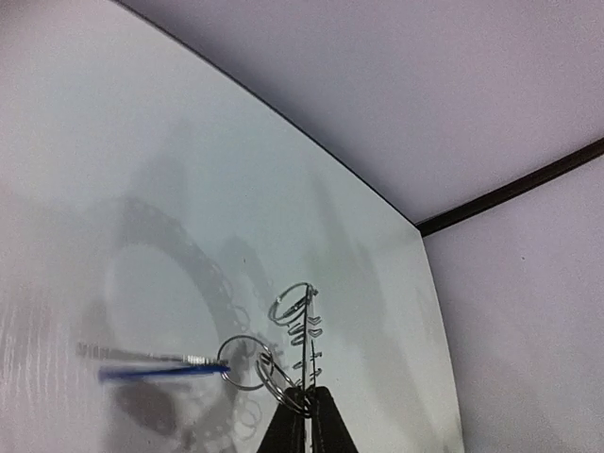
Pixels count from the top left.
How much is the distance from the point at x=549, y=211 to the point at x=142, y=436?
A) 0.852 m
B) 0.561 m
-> A)
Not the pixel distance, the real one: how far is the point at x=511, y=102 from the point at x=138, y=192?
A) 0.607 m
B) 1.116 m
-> A)
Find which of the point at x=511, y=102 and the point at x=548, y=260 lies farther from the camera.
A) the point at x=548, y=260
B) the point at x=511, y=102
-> A)
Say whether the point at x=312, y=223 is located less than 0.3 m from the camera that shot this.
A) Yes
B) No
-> B)
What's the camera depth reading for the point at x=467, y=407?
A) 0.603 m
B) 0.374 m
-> A)
